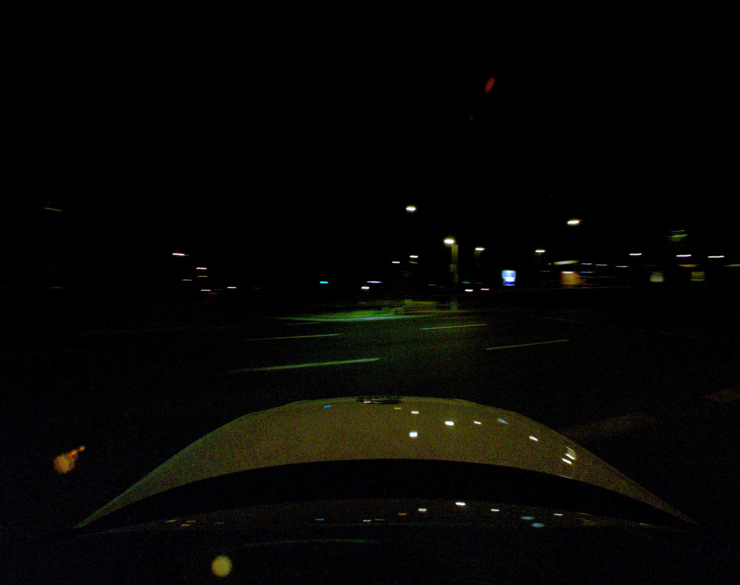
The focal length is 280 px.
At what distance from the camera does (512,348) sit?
6967 mm

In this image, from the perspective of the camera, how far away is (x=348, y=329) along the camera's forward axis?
9.71m

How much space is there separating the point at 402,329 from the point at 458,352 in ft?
11.0

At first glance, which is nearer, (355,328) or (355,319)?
(355,328)

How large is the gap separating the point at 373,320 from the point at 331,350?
5.54 metres

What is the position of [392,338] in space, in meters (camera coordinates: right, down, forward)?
(0.52, 1.40, 8.33)

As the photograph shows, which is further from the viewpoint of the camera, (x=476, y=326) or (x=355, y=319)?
(x=355, y=319)

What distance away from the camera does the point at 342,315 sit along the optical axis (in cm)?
1271

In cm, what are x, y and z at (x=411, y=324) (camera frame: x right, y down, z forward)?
(142, 132, 1092)

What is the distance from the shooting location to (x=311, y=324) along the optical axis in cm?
1100

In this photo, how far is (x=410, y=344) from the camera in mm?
7444

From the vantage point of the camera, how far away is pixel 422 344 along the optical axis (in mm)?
7506

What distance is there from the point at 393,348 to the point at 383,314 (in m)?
6.28

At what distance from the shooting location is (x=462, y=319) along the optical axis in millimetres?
12290

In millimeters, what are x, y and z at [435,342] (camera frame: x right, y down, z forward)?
(1678, 1415, 7693)

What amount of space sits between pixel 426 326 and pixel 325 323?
160 inches

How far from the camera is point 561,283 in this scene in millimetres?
32342

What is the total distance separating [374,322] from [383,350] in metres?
4.53

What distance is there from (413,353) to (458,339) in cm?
226

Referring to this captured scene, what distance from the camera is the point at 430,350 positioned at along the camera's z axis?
6.69 metres
